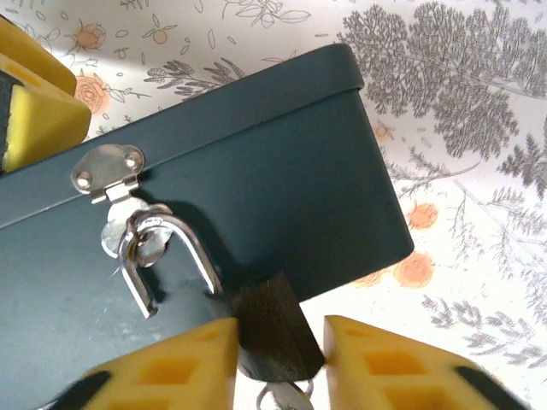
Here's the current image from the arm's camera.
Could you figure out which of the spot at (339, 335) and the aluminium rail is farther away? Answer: Not in view
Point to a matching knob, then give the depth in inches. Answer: Can't see any matching knob
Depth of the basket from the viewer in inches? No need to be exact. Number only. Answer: Not in this picture
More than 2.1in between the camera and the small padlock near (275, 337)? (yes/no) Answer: Yes
